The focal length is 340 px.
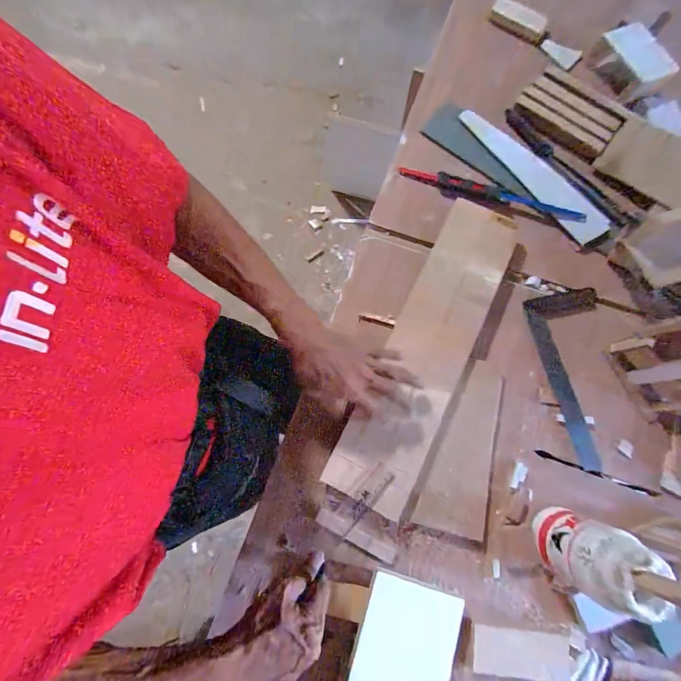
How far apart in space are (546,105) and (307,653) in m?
0.851

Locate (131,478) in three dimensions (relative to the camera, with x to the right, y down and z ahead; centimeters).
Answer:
(-18.0, 11.8, 29.0)

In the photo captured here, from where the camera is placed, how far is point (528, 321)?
0.516 m

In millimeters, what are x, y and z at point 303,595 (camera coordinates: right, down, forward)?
(-40, 271, 359)

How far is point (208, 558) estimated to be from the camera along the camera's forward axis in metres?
1.116

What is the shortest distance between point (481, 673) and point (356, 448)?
30.6 cm

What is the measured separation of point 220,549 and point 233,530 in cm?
6.8

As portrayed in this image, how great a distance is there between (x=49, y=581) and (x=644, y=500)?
65.8cm

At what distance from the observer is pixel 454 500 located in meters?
0.441

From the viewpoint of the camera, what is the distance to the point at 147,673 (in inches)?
11.22

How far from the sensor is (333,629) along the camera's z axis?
42.2cm

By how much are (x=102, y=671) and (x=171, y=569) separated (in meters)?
0.987

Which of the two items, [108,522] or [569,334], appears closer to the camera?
[108,522]

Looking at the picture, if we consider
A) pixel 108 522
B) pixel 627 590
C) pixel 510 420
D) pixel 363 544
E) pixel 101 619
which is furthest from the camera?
pixel 510 420

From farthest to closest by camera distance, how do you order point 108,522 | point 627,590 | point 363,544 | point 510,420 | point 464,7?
point 464,7 → point 510,420 → point 363,544 → point 627,590 → point 108,522

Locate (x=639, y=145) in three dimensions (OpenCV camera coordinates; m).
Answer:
(0.489, -0.319, 0.554)

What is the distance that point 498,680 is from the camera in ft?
1.369

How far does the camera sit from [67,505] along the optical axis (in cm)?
26.1

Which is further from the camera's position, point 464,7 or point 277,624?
point 464,7

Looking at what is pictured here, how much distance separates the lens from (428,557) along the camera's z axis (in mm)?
445

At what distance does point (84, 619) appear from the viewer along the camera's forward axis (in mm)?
239

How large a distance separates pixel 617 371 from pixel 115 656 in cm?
66.8

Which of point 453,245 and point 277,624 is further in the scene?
point 453,245
